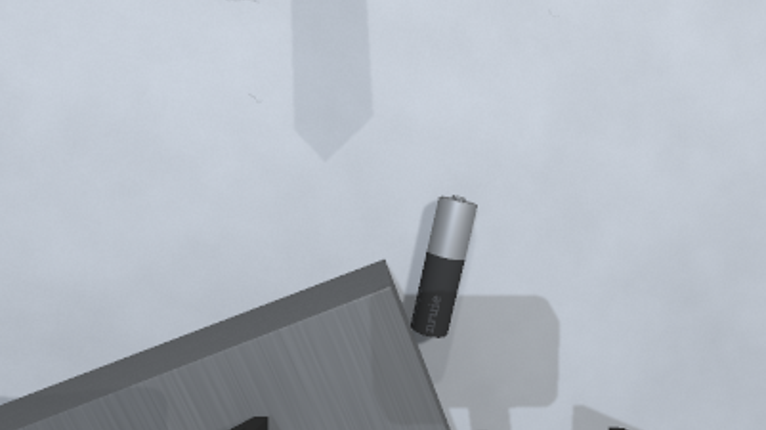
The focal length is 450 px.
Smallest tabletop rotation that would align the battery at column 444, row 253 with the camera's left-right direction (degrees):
78
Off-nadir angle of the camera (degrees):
9
